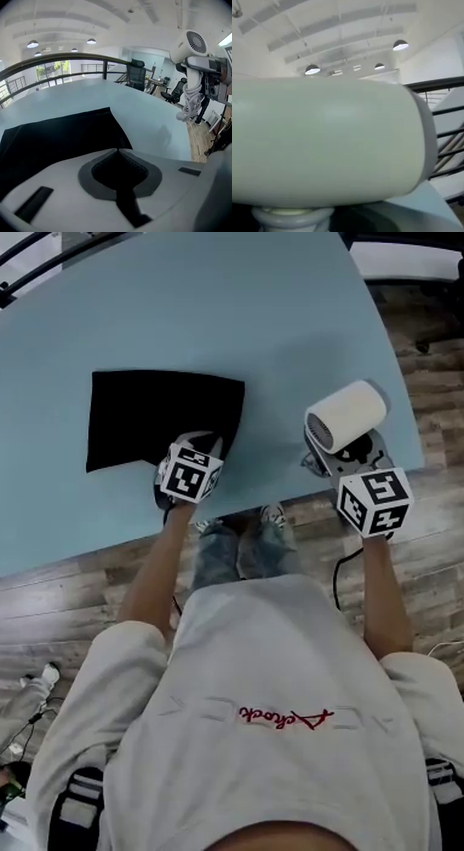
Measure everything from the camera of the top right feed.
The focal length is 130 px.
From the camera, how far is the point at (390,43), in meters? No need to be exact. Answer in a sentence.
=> Seen from the camera, the point at (390,43) lies at a depth of 6.44 meters.
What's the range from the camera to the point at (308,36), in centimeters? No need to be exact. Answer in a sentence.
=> The point at (308,36) lies at roughly 426 centimeters from the camera.
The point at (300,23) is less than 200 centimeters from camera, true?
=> no
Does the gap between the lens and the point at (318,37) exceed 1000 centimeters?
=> no
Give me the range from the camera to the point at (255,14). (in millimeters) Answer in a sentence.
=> From the lens, the point at (255,14) is about 2257 millimeters away.
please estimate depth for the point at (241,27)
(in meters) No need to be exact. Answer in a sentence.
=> From the lens, the point at (241,27) is about 2.43 meters away.
